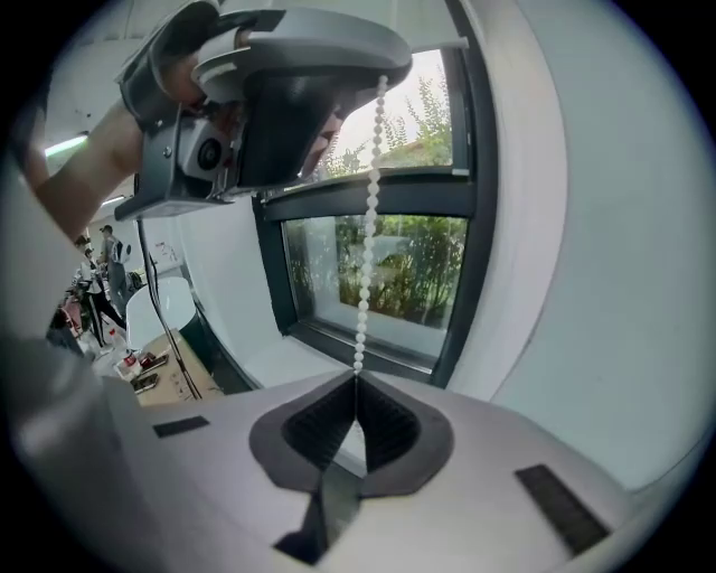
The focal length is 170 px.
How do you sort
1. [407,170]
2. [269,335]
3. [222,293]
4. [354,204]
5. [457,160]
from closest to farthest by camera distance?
[457,160], [407,170], [354,204], [222,293], [269,335]

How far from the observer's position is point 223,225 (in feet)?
1.66

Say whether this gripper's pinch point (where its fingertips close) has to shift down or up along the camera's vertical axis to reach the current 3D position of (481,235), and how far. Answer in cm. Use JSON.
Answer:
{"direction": "up", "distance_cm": 14.4}

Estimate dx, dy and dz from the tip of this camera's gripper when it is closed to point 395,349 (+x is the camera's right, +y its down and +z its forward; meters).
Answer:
(0.152, 0.213, 0.586)

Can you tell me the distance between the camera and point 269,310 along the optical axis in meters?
0.75

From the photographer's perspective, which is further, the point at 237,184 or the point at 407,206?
the point at 407,206

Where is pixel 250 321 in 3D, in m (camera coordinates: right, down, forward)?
(-0.506, 0.154, 0.677)

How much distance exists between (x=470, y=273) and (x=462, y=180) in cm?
18.3

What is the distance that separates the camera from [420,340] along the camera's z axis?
67.5cm

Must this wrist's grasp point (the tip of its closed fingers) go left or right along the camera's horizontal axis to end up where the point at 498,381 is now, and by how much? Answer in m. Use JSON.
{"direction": "right", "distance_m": 0.123}

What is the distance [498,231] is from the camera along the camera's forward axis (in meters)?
0.22

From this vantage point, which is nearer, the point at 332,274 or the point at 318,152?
the point at 318,152

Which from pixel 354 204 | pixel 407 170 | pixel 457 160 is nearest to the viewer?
pixel 457 160

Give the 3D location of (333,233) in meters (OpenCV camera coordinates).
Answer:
(-0.118, -0.232, 0.692)

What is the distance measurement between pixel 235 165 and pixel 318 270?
0.75 meters

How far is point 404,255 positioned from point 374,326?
14.35 inches

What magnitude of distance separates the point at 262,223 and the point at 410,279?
0.64 meters

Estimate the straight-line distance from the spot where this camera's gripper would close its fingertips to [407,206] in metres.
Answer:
0.35

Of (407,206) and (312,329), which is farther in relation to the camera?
(312,329)

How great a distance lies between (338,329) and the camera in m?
0.82

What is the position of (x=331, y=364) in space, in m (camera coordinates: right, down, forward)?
(-0.128, 0.326, 0.678)

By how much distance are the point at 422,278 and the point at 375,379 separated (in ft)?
1.78

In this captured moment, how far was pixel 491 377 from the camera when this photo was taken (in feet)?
0.42

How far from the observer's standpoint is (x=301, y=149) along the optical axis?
7.8cm

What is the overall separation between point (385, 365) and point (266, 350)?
58.0 centimetres

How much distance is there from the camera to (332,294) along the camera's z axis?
2.715 ft

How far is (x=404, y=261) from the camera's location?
0.59m
